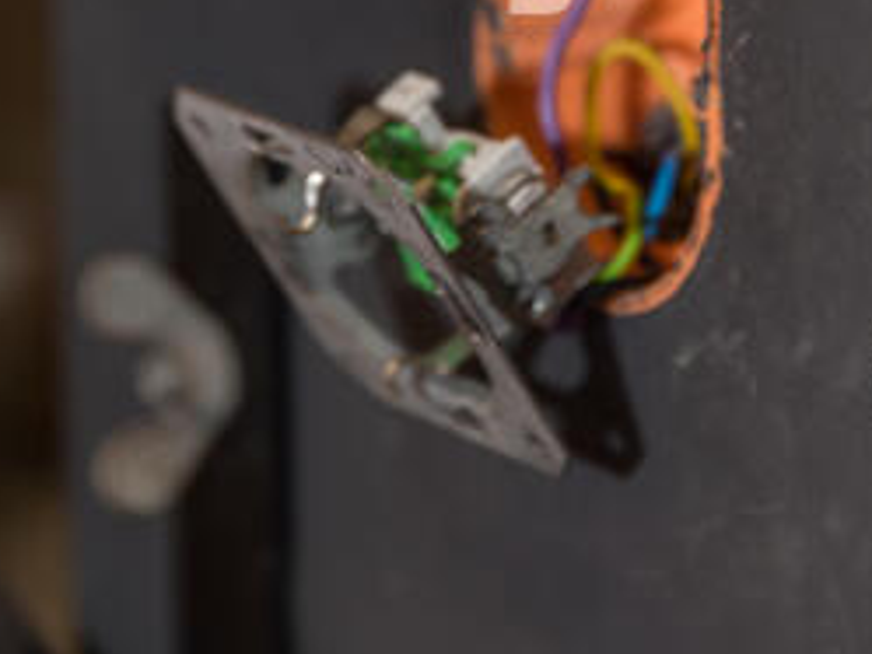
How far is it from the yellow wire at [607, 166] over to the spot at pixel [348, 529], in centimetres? 11.2 centimetres
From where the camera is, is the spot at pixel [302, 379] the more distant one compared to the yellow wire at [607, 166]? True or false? true
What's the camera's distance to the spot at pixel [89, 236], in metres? 0.570 metres
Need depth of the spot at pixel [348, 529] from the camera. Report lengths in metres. 0.504 metres
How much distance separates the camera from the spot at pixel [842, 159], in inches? 14.2 inches
